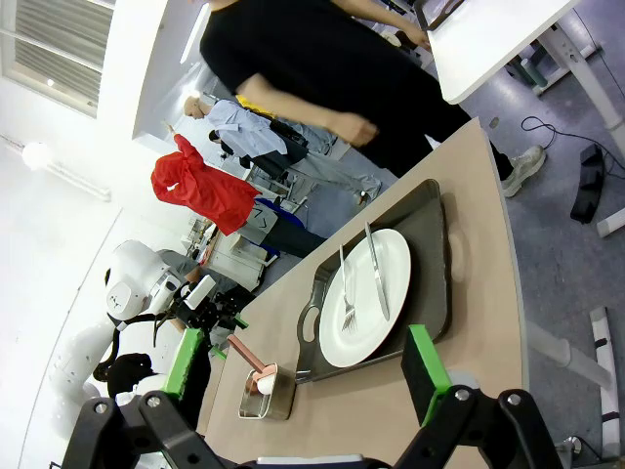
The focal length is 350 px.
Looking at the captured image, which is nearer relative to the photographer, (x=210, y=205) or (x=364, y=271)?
(x=364, y=271)

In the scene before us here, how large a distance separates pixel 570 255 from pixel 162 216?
5.419 metres

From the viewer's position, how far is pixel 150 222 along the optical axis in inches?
204.61

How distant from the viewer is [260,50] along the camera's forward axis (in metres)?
0.915

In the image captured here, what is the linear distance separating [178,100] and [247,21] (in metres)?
4.176

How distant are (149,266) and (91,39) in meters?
4.299

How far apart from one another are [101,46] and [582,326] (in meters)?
5.050

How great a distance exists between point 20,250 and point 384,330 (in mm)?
5109

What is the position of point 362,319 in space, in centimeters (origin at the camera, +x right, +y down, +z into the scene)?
(8.4, 13.6, 58.8)

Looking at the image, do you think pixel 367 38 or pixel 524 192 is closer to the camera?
pixel 367 38

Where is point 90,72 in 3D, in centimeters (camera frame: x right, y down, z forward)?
(-292.6, -219.4, 363.2)

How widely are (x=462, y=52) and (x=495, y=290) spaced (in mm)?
649

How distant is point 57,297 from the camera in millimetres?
3780

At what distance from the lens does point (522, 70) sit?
1538 mm

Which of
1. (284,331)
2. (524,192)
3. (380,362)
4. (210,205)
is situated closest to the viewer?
(380,362)

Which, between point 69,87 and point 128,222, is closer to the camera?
point 69,87

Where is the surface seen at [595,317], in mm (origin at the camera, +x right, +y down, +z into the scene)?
(927, 253, 880)

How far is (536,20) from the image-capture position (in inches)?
20.02

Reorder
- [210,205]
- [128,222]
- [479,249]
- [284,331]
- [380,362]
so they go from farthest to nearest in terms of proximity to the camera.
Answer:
[128,222] > [210,205] > [284,331] > [380,362] > [479,249]

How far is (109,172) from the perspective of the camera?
4619mm

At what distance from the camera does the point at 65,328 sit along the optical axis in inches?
146.47

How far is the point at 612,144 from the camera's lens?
3.385ft

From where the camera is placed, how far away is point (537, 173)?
1390 millimetres
